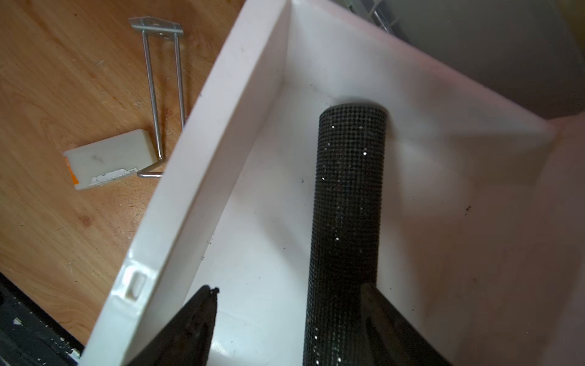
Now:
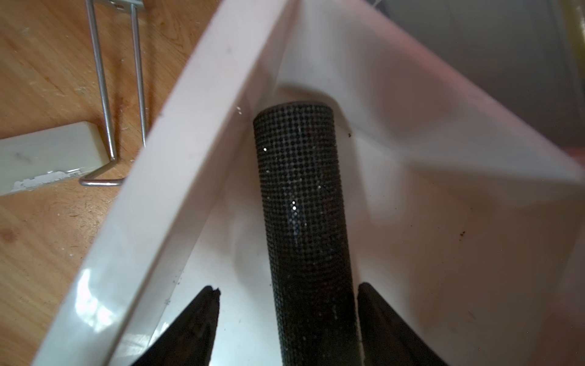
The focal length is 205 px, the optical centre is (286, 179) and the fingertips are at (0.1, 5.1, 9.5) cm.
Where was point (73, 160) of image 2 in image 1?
[132, 160]
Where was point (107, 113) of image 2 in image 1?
[156, 121]
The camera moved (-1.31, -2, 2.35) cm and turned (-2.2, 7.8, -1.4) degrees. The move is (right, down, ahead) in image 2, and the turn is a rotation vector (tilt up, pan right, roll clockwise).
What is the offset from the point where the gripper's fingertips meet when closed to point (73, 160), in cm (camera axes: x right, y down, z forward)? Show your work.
Match in image 1: (132, 160)
Lens distortion: small
Corrected for the turn = (132, 160) rotated by (2.2, -7.8, 1.4) degrees = (83, 144)
Shift in y = 144 - 160 = -16 px
Pixels from centre = 144 - 179 = -35 px
Depth = (focal length × move down - pixels from centre × move ahead) / shift = (205 × (-2) - (-35) × 2.35) / (-16) = (-410 - (-82.25)) / (-16) = -327.75 / (-16) = 20.5 cm
Right of the camera = (x - centre x) × depth / focal length = (73 - 286) × 20.5 / 205 = -21.3 cm
Down from the camera = (y - centre y) × depth / focal length = (160 - 179) × 20.5 / 205 = -1.9 cm
From the fingertips = (right, down, depth) - fingertips = (-21.3, -1.9, 20.5) - (0.1, 5.1, 9.5) = (-21.4, -7.0, 11.0) cm
Between the fingers? no
